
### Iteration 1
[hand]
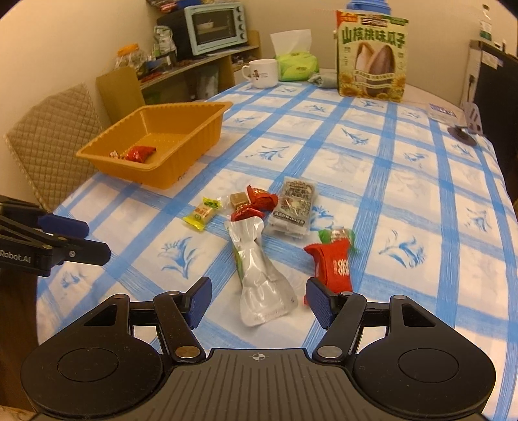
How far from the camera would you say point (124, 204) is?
13.5 inches.
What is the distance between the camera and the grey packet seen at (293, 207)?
10.6 inches.
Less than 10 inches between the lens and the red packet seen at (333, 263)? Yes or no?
Yes.

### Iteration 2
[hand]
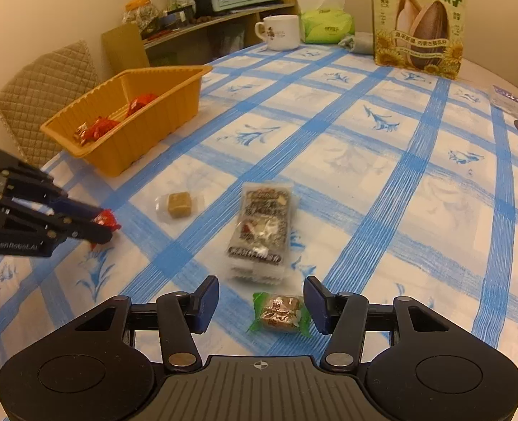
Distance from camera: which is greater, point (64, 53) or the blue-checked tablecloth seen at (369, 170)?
Point (64, 53).
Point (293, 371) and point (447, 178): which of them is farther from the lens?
Point (447, 178).
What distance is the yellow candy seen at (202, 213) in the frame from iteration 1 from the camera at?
11.5 inches.
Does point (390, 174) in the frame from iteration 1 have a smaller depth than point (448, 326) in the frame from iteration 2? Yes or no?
No.

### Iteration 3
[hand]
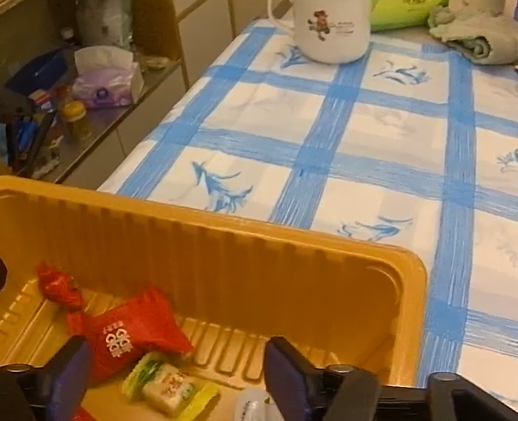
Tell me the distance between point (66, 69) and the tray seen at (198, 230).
36.7 inches.
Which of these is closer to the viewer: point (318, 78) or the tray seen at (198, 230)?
The tray seen at (198, 230).
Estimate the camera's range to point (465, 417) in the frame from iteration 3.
3.1 inches.
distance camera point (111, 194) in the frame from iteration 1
14.5 inches.
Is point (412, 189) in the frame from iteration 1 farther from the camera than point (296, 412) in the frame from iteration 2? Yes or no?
Yes.
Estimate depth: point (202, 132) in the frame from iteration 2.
13.1 inches.
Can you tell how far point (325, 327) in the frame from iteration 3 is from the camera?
9.9 inches.
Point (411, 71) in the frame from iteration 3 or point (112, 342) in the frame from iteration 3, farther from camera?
Point (411, 71) in the frame from iteration 3.
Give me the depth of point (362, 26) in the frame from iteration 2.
36.1 inches.
